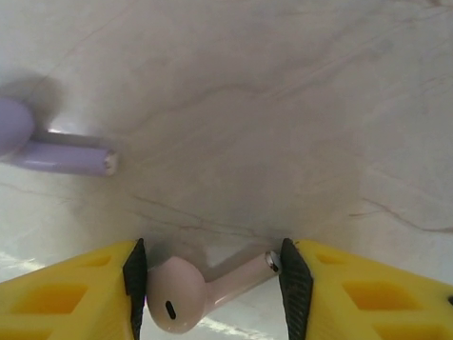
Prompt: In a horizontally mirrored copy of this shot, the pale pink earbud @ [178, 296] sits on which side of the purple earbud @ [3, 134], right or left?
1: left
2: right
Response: 1: left

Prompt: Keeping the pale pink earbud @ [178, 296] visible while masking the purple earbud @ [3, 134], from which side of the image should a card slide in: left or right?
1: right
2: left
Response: 2: left

